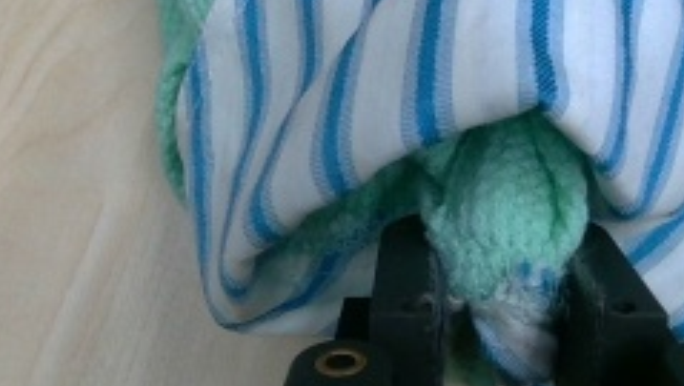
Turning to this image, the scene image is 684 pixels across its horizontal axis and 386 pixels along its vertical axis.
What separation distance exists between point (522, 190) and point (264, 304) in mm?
47

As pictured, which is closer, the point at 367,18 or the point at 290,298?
the point at 367,18

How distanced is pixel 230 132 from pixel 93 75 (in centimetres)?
8.7

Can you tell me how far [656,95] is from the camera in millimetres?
77

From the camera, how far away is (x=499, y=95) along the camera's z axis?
7.2 cm

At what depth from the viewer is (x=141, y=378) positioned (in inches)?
5.72

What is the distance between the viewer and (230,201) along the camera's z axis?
97 mm

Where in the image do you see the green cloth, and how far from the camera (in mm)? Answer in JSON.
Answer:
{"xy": [507, 204], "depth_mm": 84}

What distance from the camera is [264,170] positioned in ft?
0.29

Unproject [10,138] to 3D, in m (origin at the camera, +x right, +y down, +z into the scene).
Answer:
(-0.079, -0.013, 0.165)

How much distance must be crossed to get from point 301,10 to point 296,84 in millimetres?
11

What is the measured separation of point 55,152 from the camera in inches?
6.41

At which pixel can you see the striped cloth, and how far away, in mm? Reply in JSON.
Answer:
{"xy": [473, 41], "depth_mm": 72}

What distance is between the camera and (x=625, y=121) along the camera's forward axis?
7.6 centimetres

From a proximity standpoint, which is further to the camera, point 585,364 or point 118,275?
point 118,275

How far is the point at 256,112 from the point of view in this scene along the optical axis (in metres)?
0.10

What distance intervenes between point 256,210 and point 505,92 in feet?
0.13

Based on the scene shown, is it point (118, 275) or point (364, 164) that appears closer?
point (364, 164)

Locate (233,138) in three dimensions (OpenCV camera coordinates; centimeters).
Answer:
(-1.6, -0.8, 9.7)
